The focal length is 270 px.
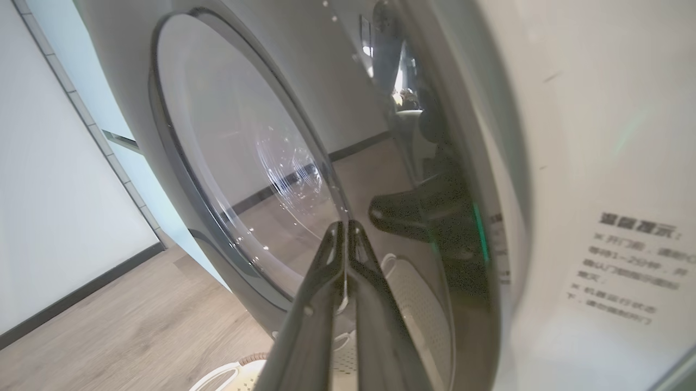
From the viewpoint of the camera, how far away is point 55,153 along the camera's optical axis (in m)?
0.834

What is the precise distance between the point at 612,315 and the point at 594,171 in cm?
6.7

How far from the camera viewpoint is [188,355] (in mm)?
661

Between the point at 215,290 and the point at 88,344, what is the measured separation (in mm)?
379

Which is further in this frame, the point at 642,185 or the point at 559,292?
the point at 559,292

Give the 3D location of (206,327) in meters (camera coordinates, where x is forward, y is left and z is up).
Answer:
(0.728, 0.387, -0.369)

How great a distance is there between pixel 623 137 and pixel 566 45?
3.2 cm

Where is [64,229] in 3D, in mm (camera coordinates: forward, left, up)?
(861, 957, -119)

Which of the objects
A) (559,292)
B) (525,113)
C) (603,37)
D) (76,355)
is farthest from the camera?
(76,355)

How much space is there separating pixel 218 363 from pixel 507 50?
80.3cm

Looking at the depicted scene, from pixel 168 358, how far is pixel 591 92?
91.0 cm

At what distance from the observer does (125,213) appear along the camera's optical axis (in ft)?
3.265

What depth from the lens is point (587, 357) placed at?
0.122 metres

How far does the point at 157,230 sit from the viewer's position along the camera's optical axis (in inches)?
43.46

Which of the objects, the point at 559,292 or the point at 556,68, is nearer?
the point at 556,68

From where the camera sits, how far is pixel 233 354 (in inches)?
25.43

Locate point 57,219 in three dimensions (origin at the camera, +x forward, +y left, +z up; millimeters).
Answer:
(840, 963, -82)

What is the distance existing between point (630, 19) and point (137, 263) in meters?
1.382

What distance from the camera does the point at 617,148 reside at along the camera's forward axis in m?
0.078

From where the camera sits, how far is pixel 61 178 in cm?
83.7

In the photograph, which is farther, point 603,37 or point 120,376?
point 120,376

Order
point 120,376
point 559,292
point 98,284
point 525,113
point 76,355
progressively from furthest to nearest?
point 98,284 > point 76,355 > point 120,376 > point 559,292 > point 525,113

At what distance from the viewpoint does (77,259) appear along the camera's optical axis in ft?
2.965
